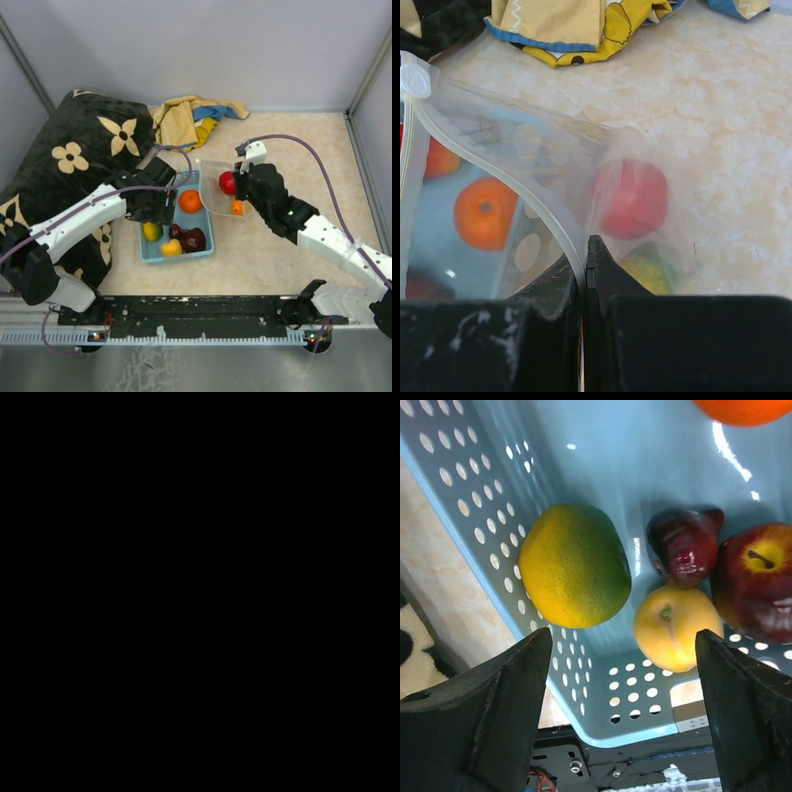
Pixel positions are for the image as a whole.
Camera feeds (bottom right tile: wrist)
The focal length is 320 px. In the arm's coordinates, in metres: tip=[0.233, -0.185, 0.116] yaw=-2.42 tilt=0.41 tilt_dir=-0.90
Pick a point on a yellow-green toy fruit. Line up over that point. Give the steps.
Yellow-green toy fruit: at (573, 563)
Spot straight below the gripper: (623, 598)
Offset right in the picture: about -0.026 m
Offset up in the picture: about 0.027 m
Picture right, in the arm's axes = (cos(yaw), sin(yaw)) = (cos(-2.42), sin(-2.42)) = (-0.751, -0.661)
Picture up, in the arm's axes = (-sin(yaw), cos(yaw)) = (0.661, -0.751)
Move = offset right * picture right + offset up * picture up = -0.026 * (-0.751, -0.661) + 0.027 * (0.661, -0.751) = (0.037, -0.003) m
Goal = tip + move = (0.233, -0.185) + (0.037, -0.003) = (0.270, -0.188) m
Distance to move = sqrt(0.037^2 + (-0.003)^2) = 0.037 m
Lined up to begin with (within 0.02 m)? 0.037 >= 0.02, so no
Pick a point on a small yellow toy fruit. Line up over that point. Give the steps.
Small yellow toy fruit: at (677, 627)
Spot straight below the gripper: (623, 598)
Offset right in the picture: about 0.035 m
Offset up in the picture: about -0.027 m
Picture right, in the arm's axes = (cos(yaw), sin(yaw)) = (cos(-2.42), sin(-2.42)) = (-0.751, -0.661)
Picture up, in the arm's axes = (-sin(yaw), cos(yaw)) = (0.661, -0.751)
Move = offset right * picture right + offset up * picture up = 0.035 * (-0.751, -0.661) + (-0.027) * (0.661, -0.751) = (-0.044, -0.003) m
Goal = tip + move = (0.233, -0.185) + (-0.044, -0.003) = (0.189, -0.188) m
Distance to move = sqrt((-0.044)^2 + (-0.003)^2) = 0.044 m
Lined up to begin with (within 0.02 m)? 0.044 >= 0.02, so no
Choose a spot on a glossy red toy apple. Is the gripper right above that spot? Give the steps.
Glossy red toy apple: at (775, 581)
Spot straight below the gripper: (623, 598)
Offset right in the picture: about 0.087 m
Offset up in the picture: about 0.010 m
Picture right, in the arm's axes = (cos(yaw), sin(yaw)) = (cos(-2.42), sin(-2.42)) = (-0.751, -0.661)
Picture up, in the arm's axes = (-sin(yaw), cos(yaw)) = (0.661, -0.751)
Move = offset right * picture right + offset up * picture up = 0.087 * (-0.751, -0.661) + 0.010 * (0.661, -0.751) = (-0.059, -0.065) m
Goal = tip + move = (0.233, -0.185) + (-0.059, -0.065) = (0.174, -0.250) m
Distance to move = sqrt((-0.059)^2 + (-0.065)^2) = 0.088 m
Lined up (within 0.02 m)? 0.088 >= 0.02, so no
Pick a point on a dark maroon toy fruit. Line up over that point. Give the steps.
Dark maroon toy fruit: at (685, 543)
Spot straight below the gripper: (623, 598)
Offset right in the picture: about 0.036 m
Offset up in the picture: about 0.028 m
Picture right, in the arm's axes = (cos(yaw), sin(yaw)) = (cos(-2.42), sin(-2.42)) = (-0.751, -0.661)
Picture up, in the arm's axes = (-sin(yaw), cos(yaw)) = (0.661, -0.751)
Move = offset right * picture right + offset up * picture up = 0.036 * (-0.751, -0.661) + 0.028 * (0.661, -0.751) = (-0.009, -0.045) m
Goal = tip + move = (0.233, -0.185) + (-0.009, -0.045) = (0.224, -0.230) m
Distance to move = sqrt((-0.009)^2 + (-0.045)^2) = 0.046 m
Lined up to begin with (within 0.02 m)? 0.046 >= 0.02, so no
